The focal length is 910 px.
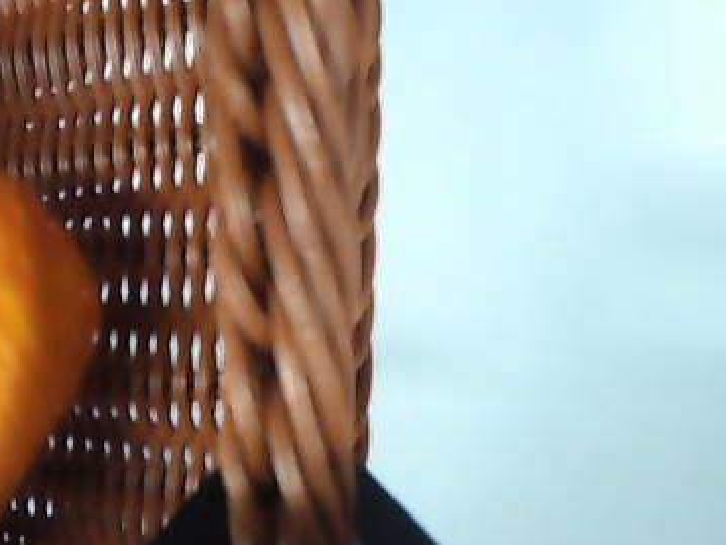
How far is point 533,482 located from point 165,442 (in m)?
0.13

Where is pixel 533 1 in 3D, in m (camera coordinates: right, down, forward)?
(0.059, -0.095, 0.330)

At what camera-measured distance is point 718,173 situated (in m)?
0.29

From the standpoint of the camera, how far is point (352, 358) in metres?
0.10

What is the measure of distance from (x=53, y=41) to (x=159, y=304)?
2.57 inches

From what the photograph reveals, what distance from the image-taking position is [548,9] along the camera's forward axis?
0.33m

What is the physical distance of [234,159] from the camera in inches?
3.75

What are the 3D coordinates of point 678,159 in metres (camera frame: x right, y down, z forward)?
(0.097, -0.035, 0.294)

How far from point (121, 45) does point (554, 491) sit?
178 mm

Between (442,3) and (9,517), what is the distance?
9.29 inches

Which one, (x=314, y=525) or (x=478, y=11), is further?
(x=478, y=11)

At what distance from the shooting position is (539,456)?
11.06 inches

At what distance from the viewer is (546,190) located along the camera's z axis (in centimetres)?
30.6

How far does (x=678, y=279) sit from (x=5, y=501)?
201 mm

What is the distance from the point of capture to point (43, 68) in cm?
20.2

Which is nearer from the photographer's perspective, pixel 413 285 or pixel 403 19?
pixel 413 285

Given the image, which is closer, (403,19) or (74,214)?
(74,214)

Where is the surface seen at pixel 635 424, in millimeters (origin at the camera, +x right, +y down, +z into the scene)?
(79, 44, 275)

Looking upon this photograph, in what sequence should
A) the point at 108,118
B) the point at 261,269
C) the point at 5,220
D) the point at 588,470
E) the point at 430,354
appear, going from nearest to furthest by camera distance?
the point at 261,269 → the point at 5,220 → the point at 108,118 → the point at 588,470 → the point at 430,354

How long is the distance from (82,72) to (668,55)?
0.19m

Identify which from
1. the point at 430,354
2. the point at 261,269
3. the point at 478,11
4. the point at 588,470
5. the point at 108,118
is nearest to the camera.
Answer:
the point at 261,269

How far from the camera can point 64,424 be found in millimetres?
199

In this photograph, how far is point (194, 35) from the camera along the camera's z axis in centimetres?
18.2
